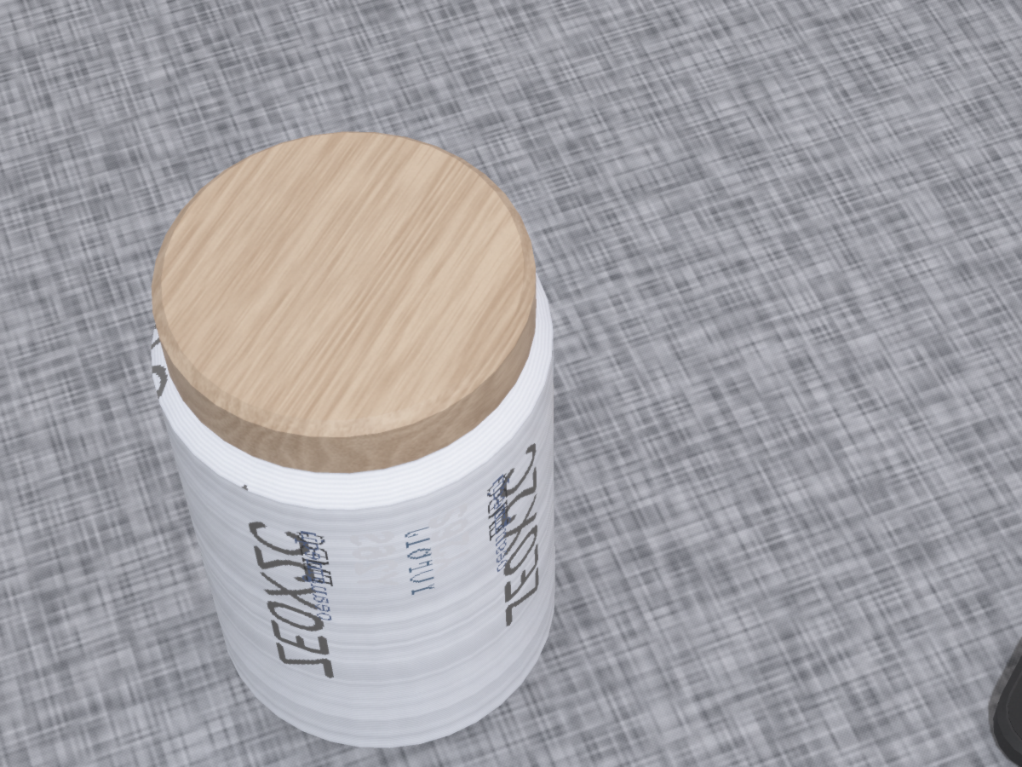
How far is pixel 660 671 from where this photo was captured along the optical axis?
0.461 metres

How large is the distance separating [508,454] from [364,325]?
0.036 meters

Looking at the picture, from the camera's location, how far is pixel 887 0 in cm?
57.2

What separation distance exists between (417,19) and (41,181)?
4.24 inches

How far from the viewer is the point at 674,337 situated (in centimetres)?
51.1

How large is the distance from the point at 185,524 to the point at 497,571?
10.5cm

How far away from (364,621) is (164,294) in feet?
0.244

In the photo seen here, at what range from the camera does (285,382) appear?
0.359 m

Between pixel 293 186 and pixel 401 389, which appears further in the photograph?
pixel 293 186

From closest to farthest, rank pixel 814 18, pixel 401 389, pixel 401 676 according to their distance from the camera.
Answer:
1. pixel 401 389
2. pixel 401 676
3. pixel 814 18

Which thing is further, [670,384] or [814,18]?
[814,18]

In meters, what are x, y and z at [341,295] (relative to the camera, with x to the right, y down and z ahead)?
(-0.029, -0.015, 0.370)

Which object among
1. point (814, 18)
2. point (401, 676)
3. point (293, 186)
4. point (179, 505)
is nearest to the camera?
point (293, 186)

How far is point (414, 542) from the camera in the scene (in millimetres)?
381

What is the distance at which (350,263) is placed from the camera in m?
0.373

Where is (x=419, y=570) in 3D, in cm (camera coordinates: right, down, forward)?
(-1.6, 3.4, 39.0)

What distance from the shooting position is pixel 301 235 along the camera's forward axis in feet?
1.237

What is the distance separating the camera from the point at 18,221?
1.756 feet

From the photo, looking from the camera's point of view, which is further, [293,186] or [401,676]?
[401,676]

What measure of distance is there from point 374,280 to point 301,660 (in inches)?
3.47

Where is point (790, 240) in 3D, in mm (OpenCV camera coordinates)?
(68, -35, 527)

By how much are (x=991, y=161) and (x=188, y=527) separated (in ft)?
0.716

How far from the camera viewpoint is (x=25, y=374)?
0.509m
